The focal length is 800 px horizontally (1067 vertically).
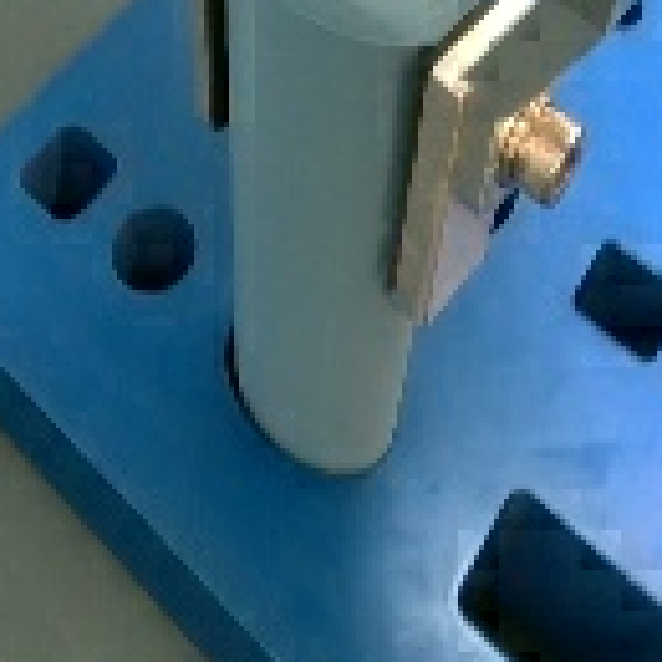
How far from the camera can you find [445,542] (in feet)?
0.586

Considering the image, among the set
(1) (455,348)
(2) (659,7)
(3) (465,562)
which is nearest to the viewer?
(3) (465,562)

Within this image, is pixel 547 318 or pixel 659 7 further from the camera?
pixel 659 7

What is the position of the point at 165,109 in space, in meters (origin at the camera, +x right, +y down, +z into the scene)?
(-0.048, -0.048, 0.230)

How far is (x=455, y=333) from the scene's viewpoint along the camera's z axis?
20.3cm

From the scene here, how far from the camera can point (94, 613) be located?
21.4 cm

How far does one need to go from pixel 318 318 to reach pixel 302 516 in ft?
0.146

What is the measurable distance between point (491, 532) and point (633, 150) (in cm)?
10.1

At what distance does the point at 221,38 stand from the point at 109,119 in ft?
0.324

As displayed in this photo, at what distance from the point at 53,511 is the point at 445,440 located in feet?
0.375

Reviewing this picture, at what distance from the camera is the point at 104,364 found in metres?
0.192

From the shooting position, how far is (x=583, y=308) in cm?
23.3

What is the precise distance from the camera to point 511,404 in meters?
0.195

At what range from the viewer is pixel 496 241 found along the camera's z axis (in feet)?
0.710

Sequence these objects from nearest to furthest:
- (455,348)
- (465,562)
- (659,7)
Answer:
(465,562), (455,348), (659,7)

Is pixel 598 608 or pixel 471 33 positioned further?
pixel 598 608

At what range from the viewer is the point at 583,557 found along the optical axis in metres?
0.185

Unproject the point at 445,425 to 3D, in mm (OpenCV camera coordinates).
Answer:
(27, 17, 191)

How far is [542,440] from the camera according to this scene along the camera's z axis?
191mm

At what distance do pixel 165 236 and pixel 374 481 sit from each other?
0.272 feet

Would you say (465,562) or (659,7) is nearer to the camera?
(465,562)

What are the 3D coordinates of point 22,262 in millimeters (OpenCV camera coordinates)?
(-80, -13, 203)

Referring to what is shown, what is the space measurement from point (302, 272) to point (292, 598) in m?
0.058
